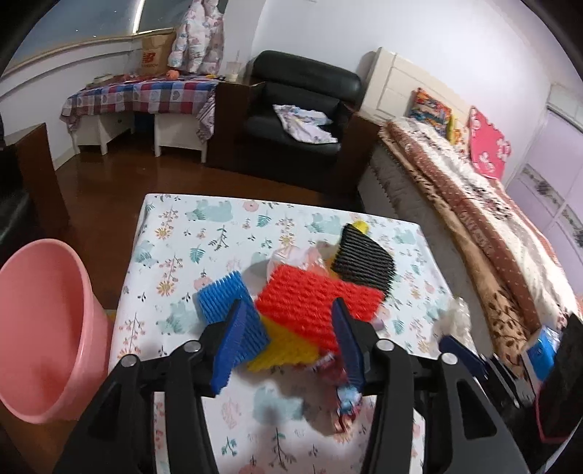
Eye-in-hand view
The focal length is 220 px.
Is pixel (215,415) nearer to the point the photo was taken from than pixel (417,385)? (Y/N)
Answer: N.
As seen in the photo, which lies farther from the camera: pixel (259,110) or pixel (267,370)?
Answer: pixel (259,110)
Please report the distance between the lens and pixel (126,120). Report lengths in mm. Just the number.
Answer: 1257
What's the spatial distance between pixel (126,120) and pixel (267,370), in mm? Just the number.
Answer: 2057
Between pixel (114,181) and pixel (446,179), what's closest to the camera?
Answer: pixel (446,179)
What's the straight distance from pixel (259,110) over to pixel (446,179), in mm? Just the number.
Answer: 1085
